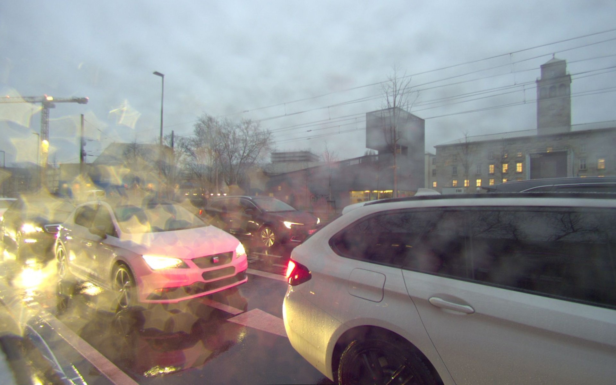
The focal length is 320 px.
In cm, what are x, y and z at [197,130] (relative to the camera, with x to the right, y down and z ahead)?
(-2152, -1208, 6491)

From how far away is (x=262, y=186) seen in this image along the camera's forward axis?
6040 cm

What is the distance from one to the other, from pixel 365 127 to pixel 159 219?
42.1 m

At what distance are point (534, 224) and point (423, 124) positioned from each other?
169ft

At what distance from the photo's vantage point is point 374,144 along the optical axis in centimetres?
4444

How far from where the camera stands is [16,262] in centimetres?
845

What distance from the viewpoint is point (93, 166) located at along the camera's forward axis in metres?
30.3

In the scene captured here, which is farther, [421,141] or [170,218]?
[421,141]

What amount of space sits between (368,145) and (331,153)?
67.1ft

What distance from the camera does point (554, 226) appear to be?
162cm

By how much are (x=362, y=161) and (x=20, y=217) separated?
40.7 m

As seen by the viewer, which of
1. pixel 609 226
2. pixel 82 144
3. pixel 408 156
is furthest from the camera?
pixel 408 156

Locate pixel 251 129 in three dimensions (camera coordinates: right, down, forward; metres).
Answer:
(-12.89, -14.96, 79.65)

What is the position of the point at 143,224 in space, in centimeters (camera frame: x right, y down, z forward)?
(-334, 67, 669)

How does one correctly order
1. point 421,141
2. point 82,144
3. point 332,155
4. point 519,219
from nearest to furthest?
point 519,219
point 332,155
point 82,144
point 421,141

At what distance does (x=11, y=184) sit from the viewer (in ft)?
161

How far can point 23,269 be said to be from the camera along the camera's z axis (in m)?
8.60

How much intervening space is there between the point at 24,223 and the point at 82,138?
30.1 metres

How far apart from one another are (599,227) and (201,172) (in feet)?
251

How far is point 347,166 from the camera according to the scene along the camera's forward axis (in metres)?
47.4

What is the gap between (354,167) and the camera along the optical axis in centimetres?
4664

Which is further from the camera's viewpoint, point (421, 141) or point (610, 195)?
point (421, 141)
